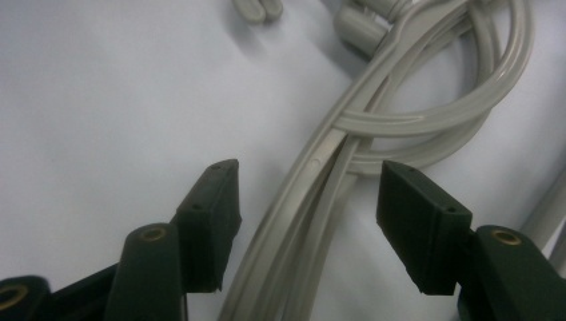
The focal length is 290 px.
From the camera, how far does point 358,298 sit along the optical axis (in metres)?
0.121

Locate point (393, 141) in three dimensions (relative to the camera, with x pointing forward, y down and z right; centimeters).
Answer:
(13.6, -0.9, 5.2)

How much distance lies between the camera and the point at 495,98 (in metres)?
0.119

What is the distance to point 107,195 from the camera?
0.121 metres

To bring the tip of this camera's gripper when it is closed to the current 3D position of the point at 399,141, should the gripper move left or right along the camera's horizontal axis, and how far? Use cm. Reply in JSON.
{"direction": "right", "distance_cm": 4.6}

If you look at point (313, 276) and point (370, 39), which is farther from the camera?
point (370, 39)

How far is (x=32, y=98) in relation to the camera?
0.421ft

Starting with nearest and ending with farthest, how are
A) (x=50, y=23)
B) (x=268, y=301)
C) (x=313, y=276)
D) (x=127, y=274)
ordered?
(x=127, y=274) < (x=268, y=301) < (x=313, y=276) < (x=50, y=23)

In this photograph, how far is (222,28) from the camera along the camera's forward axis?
0.480ft

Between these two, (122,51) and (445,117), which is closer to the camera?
(445,117)

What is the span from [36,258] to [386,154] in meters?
0.146

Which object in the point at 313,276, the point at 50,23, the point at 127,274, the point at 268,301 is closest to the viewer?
the point at 127,274

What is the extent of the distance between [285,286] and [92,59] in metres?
0.134

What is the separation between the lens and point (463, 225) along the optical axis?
6.7 centimetres

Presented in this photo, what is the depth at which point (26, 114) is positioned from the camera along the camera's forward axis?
126mm

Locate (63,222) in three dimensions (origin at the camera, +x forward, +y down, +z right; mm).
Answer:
(117, 25, -89)

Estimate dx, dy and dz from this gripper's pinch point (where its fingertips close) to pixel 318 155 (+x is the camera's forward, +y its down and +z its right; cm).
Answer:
(0.1, -0.8, 0.5)

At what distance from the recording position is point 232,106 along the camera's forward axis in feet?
0.449

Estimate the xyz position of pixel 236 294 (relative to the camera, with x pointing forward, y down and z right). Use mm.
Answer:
(83, 38, -13)

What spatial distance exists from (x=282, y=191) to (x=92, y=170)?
8.5 centimetres

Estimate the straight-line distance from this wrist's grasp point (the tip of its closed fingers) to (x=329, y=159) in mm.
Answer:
12

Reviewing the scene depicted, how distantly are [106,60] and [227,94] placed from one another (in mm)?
59

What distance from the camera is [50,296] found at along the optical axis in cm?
5.4

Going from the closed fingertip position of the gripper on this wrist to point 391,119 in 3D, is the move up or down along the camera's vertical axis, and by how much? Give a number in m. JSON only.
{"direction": "up", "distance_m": 0.023}

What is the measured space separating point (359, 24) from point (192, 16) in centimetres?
8.4

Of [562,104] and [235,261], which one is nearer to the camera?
[235,261]
